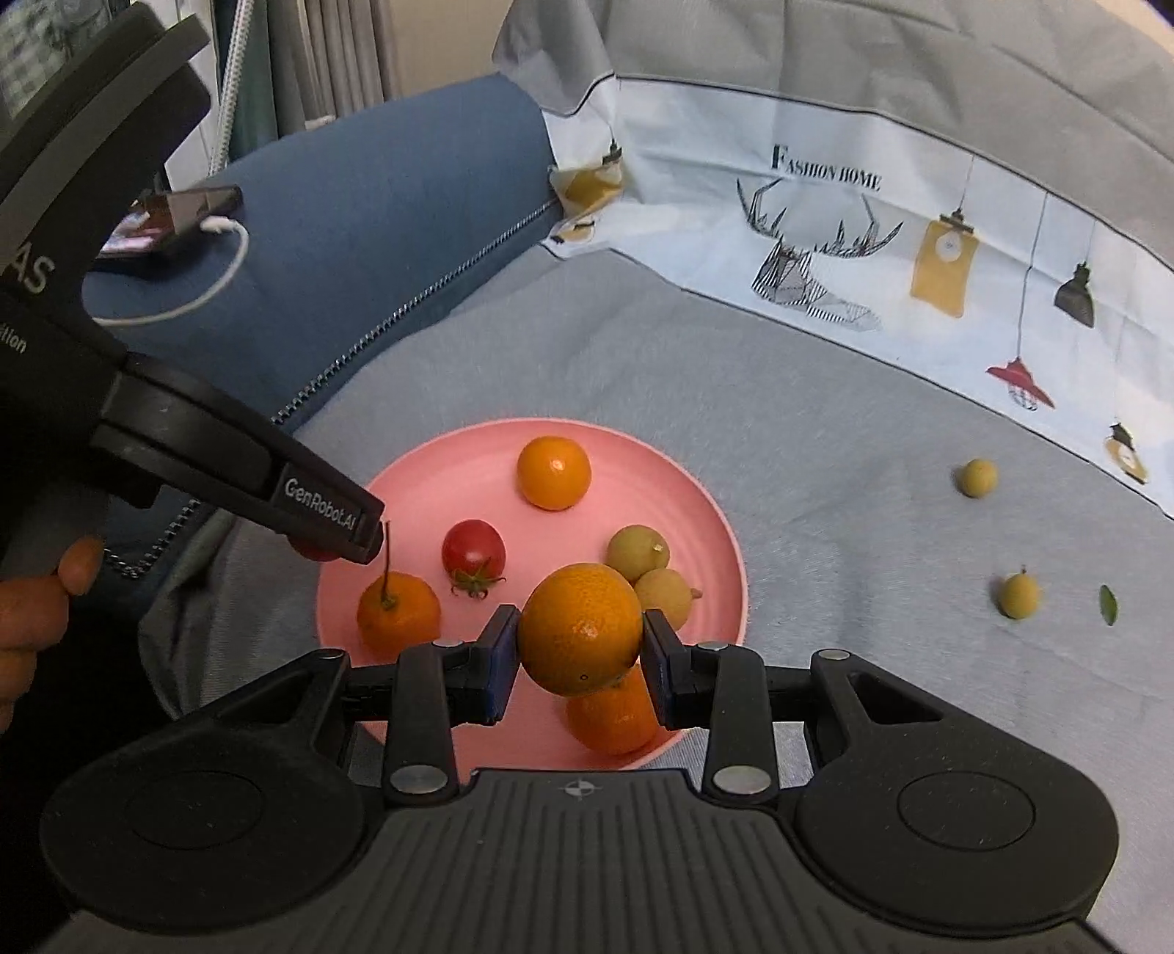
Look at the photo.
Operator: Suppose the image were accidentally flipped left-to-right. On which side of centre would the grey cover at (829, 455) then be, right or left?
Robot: left
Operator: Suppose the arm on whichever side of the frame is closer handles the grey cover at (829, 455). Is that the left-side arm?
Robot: no
